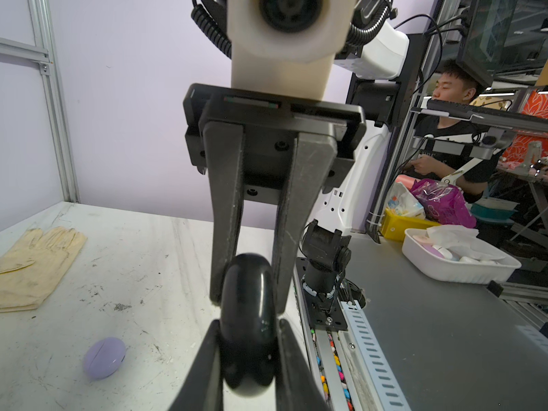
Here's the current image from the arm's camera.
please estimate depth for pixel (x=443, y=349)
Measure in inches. 17.9in.
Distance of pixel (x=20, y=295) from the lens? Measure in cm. 35.5cm.
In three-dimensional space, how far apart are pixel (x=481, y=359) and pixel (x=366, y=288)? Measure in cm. 20.3cm.
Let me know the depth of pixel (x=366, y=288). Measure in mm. 566mm.
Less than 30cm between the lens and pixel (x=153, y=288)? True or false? False.
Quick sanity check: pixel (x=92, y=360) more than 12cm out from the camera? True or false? True.
